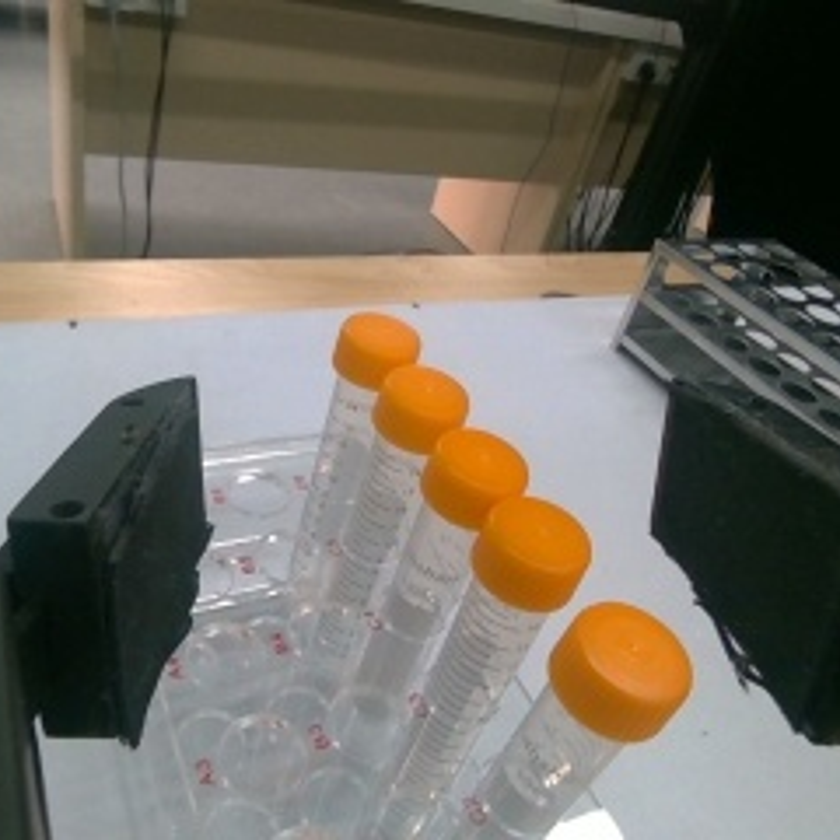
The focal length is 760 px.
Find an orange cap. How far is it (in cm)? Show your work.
Location: (617, 656)
Edge pixels: (582, 723), (657, 622)
Size in pixels = √((657 - 582)² + (723 - 622)²) = 126 px
True size ≈ 2.1 cm
Distance = focal length × true size / size in pixels = 760 × 2.1 / 126 = 12.7 cm
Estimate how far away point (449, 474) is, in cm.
15.4
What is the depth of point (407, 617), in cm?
18.0
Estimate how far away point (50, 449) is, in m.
0.306
